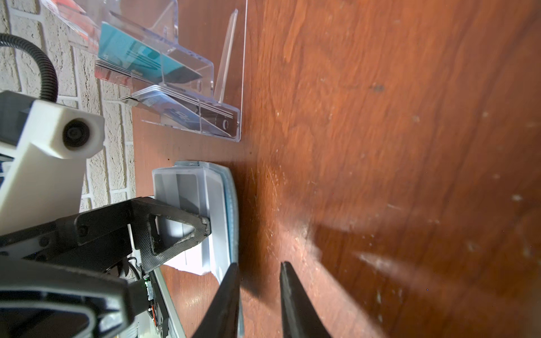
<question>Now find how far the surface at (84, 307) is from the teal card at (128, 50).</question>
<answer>approximately 13.1 cm</answer>
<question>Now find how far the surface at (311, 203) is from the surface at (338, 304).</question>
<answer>approximately 4.7 cm</answer>
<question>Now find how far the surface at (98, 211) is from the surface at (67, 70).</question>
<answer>approximately 54.5 cm</answer>
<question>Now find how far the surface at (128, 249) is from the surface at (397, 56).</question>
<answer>approximately 23.5 cm</answer>
